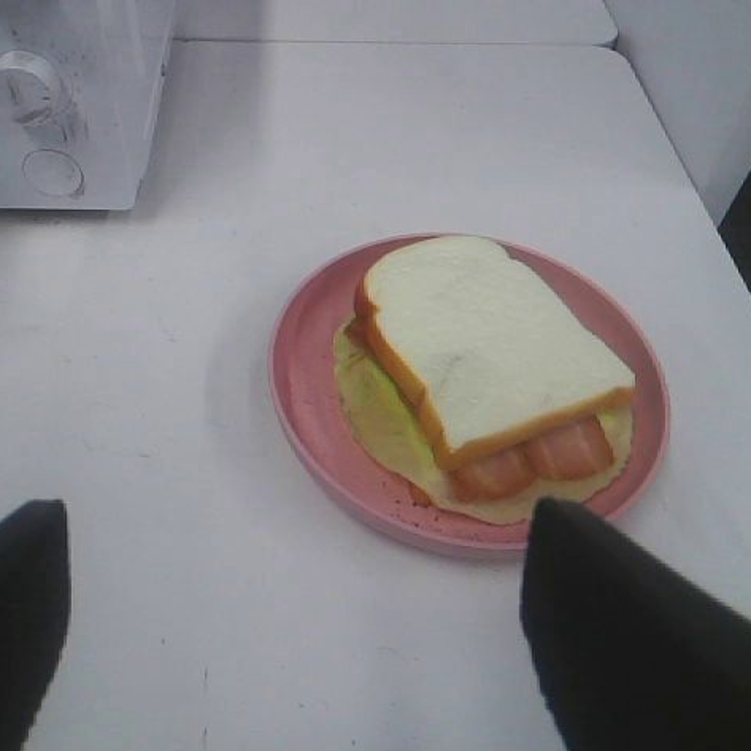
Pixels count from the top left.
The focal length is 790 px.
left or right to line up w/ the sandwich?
Right
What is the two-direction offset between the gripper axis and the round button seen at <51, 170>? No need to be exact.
14 centimetres left, 0 centimetres up
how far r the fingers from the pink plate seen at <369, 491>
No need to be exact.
28 centimetres
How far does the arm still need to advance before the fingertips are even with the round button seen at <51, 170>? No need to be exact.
40 centimetres
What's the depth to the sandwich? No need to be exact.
38 centimetres
